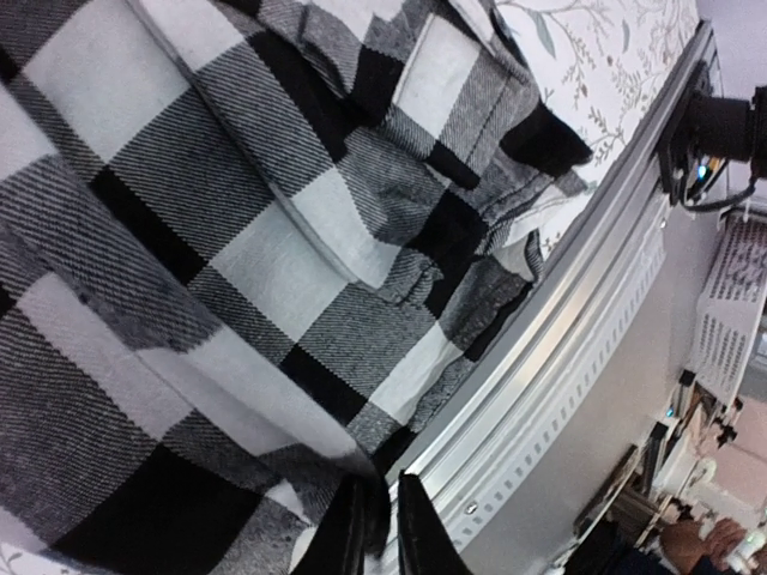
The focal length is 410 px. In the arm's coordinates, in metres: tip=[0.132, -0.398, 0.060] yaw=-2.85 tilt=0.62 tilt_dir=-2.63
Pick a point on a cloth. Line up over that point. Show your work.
Cloth: pixel (261, 198)
Going straight down, the gripper lands at: (299, 400)
Offset right in the image ≈ -0.006 m
Offset up in the image ≈ 0.067 m
Image right, in the arm's axes = (cos(yaw), sin(yaw)) = (cos(-2.85), sin(-2.85)) = (-0.958, -0.287)
Image up, in the arm's axes = (-sin(yaw), cos(yaw)) = (0.287, -0.958)
Move = offset right × image right + offset up × image up = -0.006 × (-0.958, -0.287) + 0.067 × (0.287, -0.958) = (0.025, -0.062) m
Goal = tip + move = (0.132, -0.398) + (0.025, -0.062) = (0.157, -0.460) m
Distance to move = √(0.025² + (-0.062)²) = 0.067 m
Lined up before the move (within 0.02 m)? 0.067 ≥ 0.02, so no
